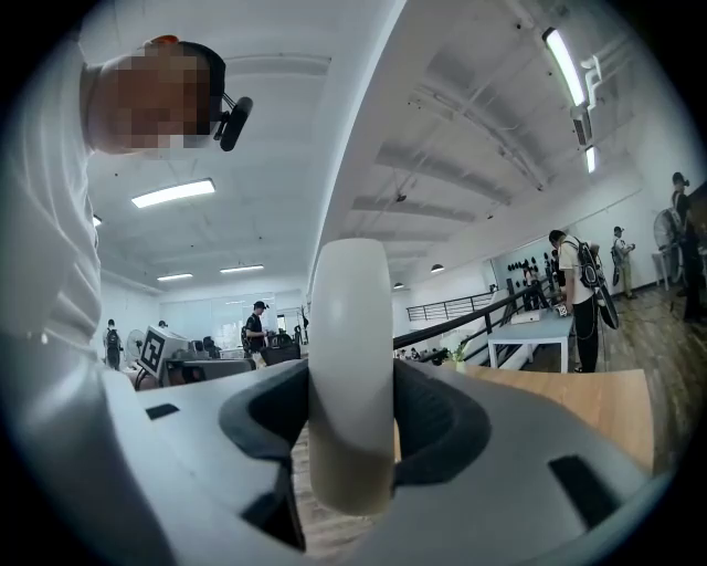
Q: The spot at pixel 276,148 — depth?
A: About 198.6cm from the camera.
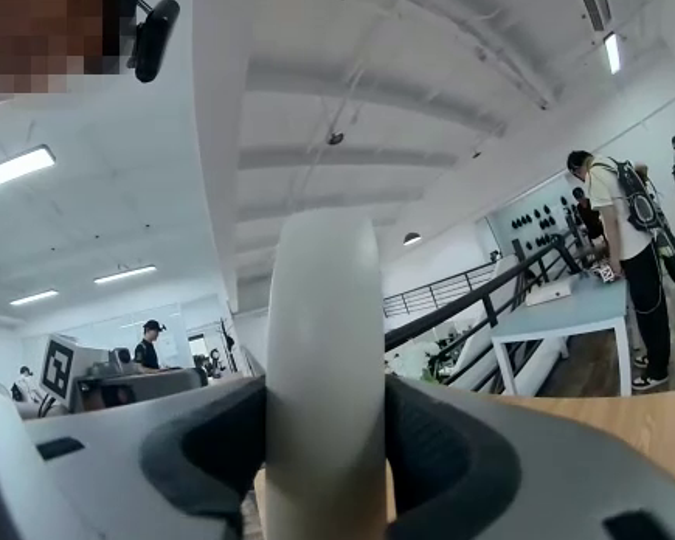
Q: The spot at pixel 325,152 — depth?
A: About 383.4cm from the camera.
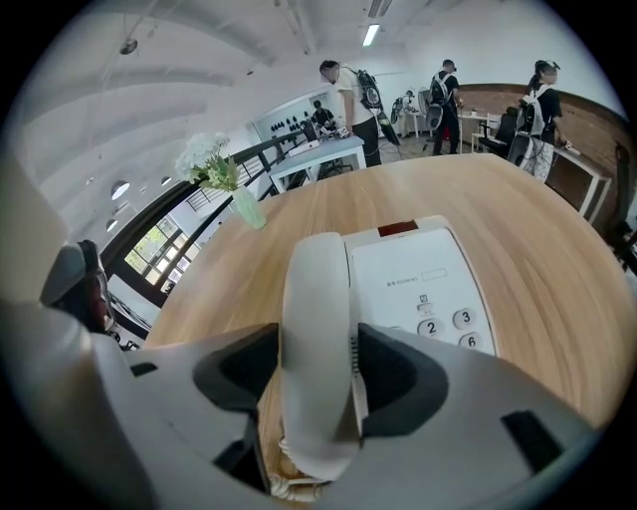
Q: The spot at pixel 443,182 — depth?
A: About 27.7cm from the camera.
